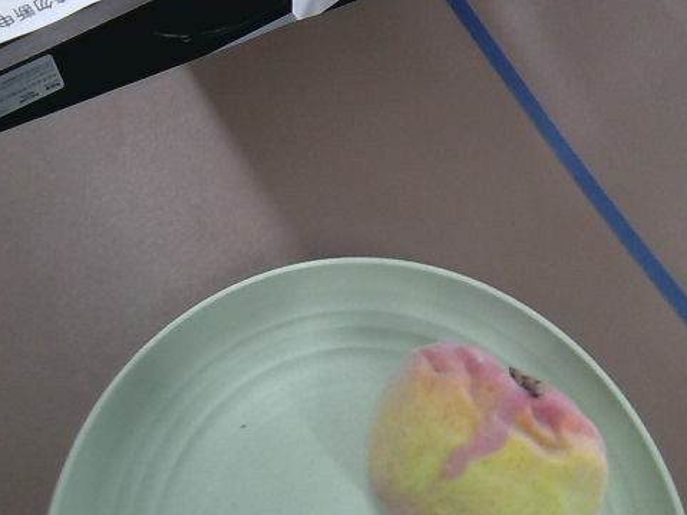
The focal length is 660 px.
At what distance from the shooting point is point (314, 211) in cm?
31.5

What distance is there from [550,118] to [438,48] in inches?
2.82

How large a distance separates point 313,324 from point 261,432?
4.8cm

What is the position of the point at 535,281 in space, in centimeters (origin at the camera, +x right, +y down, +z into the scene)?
(9.0, 1.1, 31.1)

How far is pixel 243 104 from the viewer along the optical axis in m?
0.337

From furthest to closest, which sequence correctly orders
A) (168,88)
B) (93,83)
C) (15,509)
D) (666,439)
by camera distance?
(93,83) → (168,88) → (666,439) → (15,509)

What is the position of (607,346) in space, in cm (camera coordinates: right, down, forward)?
(11.9, 4.0, 30.1)

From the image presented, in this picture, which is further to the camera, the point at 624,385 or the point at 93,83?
the point at 93,83

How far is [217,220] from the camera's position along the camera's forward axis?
1.014 ft

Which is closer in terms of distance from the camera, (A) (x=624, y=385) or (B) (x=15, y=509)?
(B) (x=15, y=509)

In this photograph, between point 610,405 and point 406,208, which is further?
point 406,208

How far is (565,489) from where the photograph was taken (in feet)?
0.655

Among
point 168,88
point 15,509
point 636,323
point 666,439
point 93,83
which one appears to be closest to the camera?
point 15,509

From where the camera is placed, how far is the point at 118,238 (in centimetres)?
30.1

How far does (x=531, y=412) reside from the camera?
20.4 centimetres

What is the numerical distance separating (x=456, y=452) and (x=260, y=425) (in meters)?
0.094

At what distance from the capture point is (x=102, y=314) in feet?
0.937

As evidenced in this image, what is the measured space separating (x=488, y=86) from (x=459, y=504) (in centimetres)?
23.1

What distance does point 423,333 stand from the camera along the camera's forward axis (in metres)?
0.284

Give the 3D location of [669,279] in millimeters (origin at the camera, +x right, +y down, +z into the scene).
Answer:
(155, 10, 318)

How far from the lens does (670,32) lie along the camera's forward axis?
38.5 centimetres

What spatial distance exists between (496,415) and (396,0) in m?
0.259
